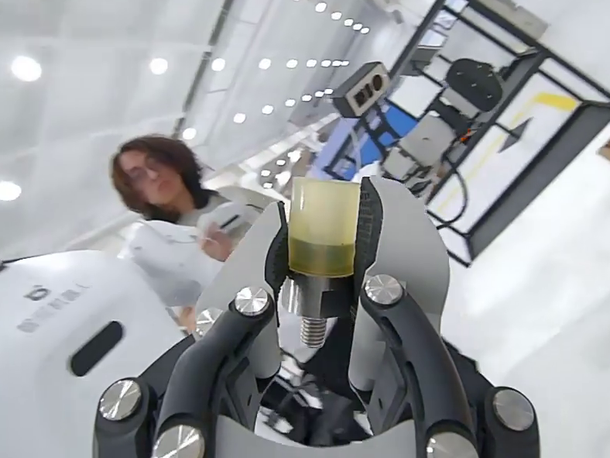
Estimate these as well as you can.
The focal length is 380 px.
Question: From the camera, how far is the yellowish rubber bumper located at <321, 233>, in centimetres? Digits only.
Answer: 12

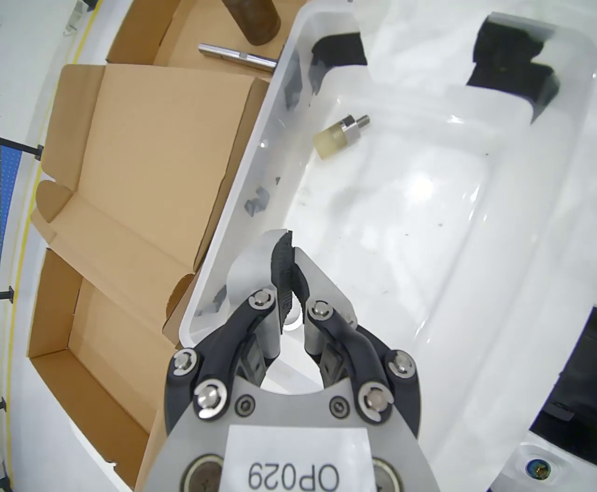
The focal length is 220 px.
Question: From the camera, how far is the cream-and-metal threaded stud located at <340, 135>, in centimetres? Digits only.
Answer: 22

